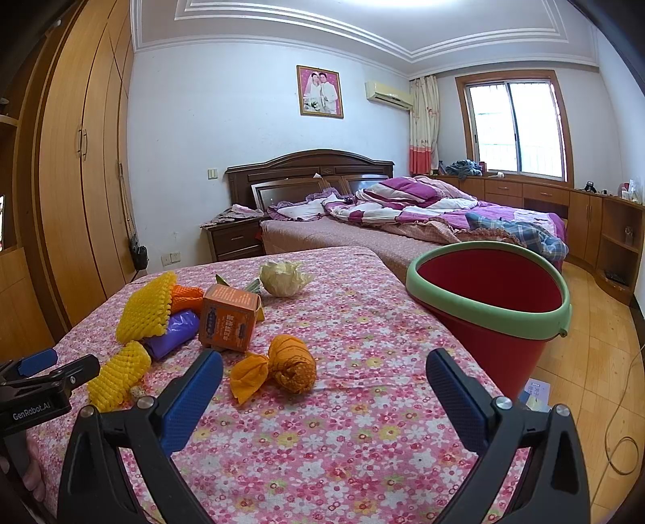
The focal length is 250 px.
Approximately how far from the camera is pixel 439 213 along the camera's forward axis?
4.367 ft

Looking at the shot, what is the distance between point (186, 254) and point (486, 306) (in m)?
2.221

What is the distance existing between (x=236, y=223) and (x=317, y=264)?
5.144ft

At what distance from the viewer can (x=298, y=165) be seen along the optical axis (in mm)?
2267

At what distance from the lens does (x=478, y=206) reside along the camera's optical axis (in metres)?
1.661

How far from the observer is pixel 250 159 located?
2035 mm

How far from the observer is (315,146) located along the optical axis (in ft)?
7.697

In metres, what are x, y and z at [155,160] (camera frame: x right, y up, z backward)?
(-1.423, 1.012, -1.552)

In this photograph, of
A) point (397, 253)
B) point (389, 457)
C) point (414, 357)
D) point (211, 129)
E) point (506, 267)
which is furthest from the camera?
point (211, 129)

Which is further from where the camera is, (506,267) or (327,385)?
(506,267)

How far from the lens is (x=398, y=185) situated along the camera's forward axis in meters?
1.685

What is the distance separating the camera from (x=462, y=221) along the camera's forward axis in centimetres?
82.0

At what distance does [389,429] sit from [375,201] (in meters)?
1.832

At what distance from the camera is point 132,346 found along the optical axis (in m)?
0.171

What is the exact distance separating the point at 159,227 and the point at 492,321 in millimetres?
2245

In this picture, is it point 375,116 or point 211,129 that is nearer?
point 211,129

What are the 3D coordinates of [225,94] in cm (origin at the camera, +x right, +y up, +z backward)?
(-90.7, 172.6, -169.1)
